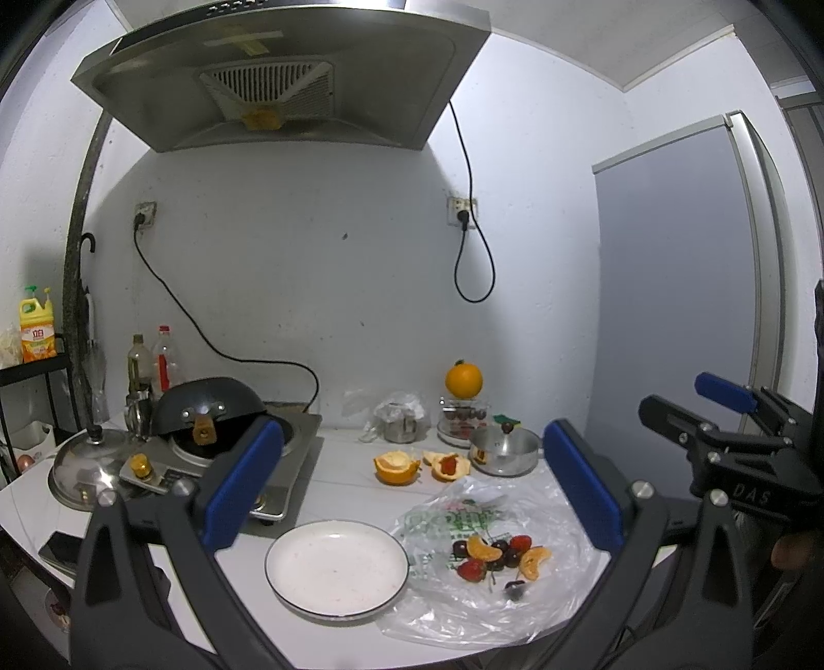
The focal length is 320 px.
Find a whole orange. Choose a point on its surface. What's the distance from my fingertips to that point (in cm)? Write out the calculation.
Where the fingertips would meet: at (408, 415), depth ≈ 13.1 cm
Whole orange: at (464, 380), depth ≈ 75.3 cm
Forward = object depth − fingertip depth = 75.3 − 13.1 = 62.2 cm
Right of the fingertips ≈ 13.4 cm
Down from the fingertips ≈ 8.1 cm
Distance = √(forward² + right² + down²) = √(62.2² + 13.4² + 8.1²) = 64.1 cm
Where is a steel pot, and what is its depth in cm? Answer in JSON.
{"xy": [499, 452], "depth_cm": 61.3}
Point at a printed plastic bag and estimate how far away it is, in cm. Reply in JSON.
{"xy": [530, 513], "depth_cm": 43.2}
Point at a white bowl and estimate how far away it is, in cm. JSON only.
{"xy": [330, 571], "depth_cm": 31.7}
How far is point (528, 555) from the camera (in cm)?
33.2
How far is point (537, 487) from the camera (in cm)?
43.1
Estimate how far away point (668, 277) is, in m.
0.53
